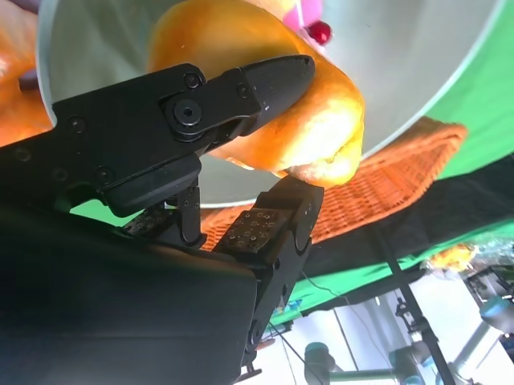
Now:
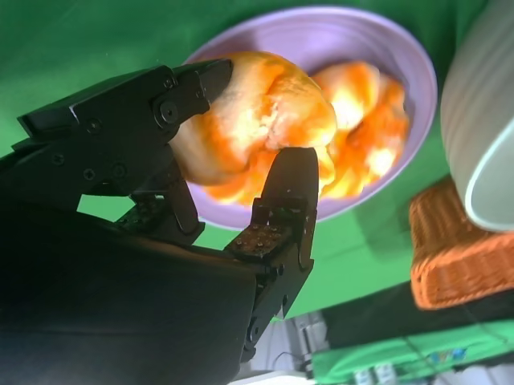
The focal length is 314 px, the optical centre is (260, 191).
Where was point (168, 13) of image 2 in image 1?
out of view
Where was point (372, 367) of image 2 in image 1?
hidden
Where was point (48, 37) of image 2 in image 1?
out of view
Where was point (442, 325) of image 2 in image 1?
hidden
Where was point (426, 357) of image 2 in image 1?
hidden
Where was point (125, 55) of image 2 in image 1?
out of view
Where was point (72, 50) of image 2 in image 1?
out of view
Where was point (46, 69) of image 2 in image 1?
out of view
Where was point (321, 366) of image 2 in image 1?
hidden
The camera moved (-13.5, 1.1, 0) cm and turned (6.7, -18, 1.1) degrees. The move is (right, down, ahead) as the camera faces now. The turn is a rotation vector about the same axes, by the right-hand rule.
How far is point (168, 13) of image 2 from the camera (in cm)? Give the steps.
In image 1: out of view, so can't triangulate
Estimated depth ≈ 15.5 cm
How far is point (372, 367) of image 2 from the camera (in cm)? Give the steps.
In image 1: hidden, so can't triangulate
Estimated depth ≈ 82.5 cm
